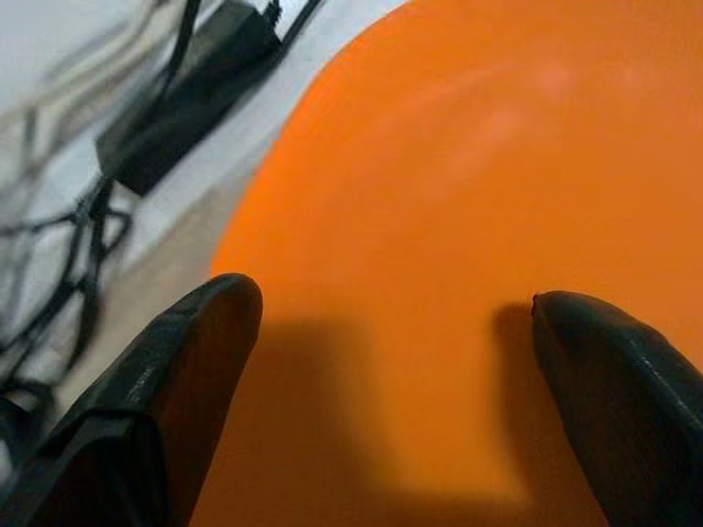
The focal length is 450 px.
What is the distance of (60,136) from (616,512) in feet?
1.157

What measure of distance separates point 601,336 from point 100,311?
0.784ft

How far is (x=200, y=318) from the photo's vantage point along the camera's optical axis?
76 millimetres

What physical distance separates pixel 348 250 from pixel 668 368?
7.7 centimetres

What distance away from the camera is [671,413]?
61 millimetres

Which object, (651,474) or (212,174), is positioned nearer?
(651,474)

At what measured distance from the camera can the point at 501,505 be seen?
0.087 metres

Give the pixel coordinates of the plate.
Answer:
(460, 165)

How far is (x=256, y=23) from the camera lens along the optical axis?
25.6 centimetres

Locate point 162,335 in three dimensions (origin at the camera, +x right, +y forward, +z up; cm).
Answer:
(-3.2, 7.2, -1.1)

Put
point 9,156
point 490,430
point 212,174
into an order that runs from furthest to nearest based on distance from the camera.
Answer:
point 9,156
point 212,174
point 490,430

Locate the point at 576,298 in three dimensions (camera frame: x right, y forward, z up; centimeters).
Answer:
(4.5, 9.0, -0.6)

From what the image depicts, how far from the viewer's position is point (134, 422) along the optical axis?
0.188 feet

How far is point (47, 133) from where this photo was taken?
29.0 centimetres

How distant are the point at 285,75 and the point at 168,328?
0.723 feet

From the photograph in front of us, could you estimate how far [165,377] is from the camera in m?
0.064

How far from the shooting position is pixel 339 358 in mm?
109

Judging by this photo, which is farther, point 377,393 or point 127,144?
point 127,144
